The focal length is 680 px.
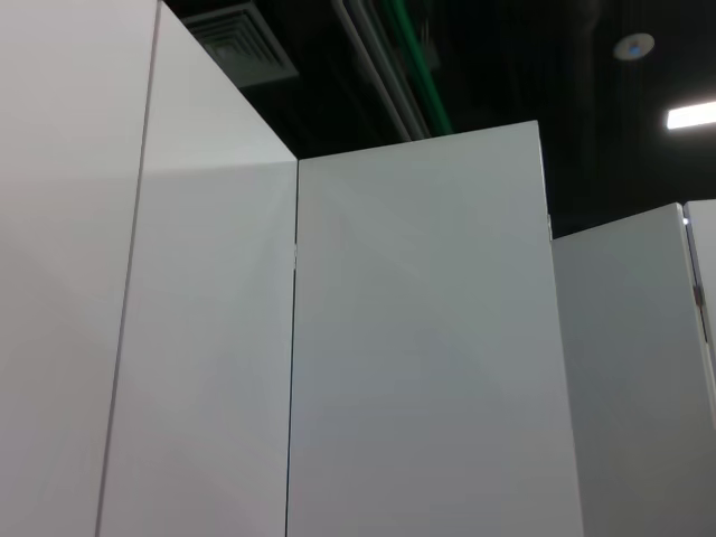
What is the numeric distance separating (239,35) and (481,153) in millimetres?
2213

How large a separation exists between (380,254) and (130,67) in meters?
0.48

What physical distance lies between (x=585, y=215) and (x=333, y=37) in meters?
3.27

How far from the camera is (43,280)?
59.6 centimetres

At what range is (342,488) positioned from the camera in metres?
0.96

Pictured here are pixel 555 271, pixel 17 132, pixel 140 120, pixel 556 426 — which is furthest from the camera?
pixel 555 271

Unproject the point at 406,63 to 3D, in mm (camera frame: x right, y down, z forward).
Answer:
(266, -991, 3252)

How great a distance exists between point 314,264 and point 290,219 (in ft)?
0.28

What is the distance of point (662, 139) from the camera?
4600 mm

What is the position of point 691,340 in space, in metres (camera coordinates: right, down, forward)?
(0.699, 0.142, 1.411)

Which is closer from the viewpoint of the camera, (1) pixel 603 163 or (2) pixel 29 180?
(2) pixel 29 180

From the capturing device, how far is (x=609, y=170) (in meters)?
5.06

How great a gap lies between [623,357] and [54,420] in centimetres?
124.8

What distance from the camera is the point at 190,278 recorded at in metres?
0.82

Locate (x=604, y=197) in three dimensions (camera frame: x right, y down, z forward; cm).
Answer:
(200.1, -58.4, 540.6)

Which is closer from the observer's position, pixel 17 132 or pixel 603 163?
pixel 17 132

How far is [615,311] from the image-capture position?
5.050 feet

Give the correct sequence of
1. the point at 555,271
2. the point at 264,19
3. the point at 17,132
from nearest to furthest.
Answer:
the point at 17,132
the point at 555,271
the point at 264,19

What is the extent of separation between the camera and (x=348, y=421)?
3.274ft

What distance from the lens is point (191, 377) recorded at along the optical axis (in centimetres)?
79.4

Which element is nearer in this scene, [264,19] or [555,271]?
[555,271]

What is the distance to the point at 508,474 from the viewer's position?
0.91 m

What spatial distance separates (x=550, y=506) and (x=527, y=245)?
361 millimetres
